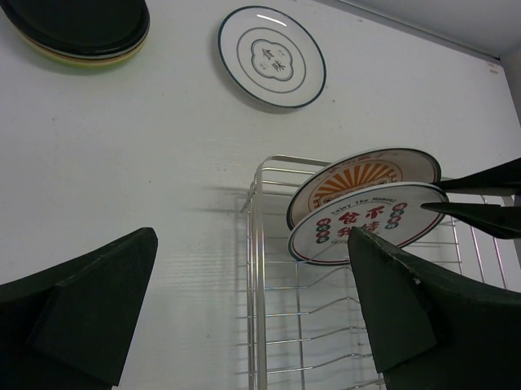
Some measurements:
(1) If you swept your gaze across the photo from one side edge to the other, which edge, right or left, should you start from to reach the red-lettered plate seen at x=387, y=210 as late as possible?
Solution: left
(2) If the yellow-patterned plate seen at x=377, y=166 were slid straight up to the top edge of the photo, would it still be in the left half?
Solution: no
